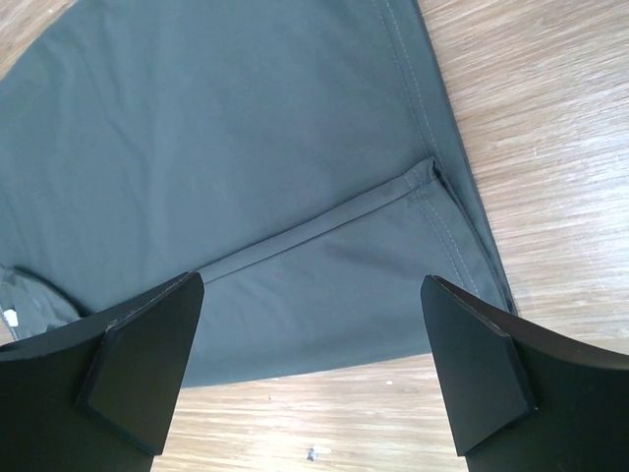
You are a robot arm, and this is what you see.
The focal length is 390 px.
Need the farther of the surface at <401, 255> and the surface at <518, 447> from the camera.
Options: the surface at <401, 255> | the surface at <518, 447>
the surface at <401, 255>

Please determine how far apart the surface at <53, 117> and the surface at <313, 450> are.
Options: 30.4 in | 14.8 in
14.8 in

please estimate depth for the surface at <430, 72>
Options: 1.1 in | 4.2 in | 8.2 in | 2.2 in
8.2 in

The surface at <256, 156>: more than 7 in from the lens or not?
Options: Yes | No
Yes

